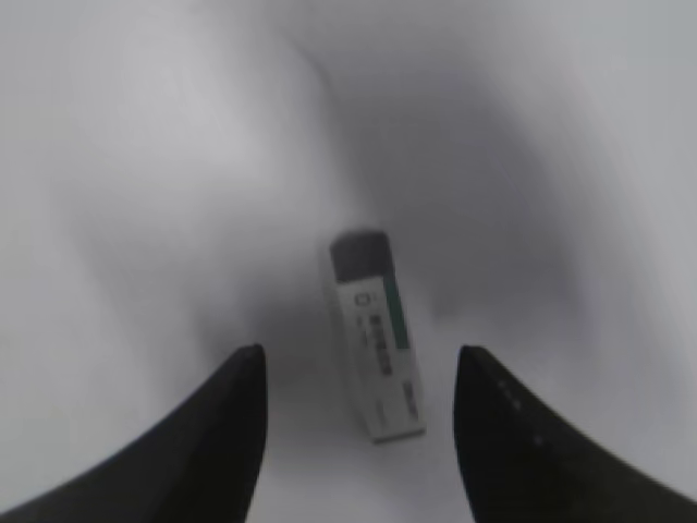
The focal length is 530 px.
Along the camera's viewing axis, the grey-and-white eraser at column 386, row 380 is 14.4 cm out.
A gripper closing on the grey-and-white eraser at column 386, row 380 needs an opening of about 1.7 cm.
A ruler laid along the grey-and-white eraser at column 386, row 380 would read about 5.8 cm.
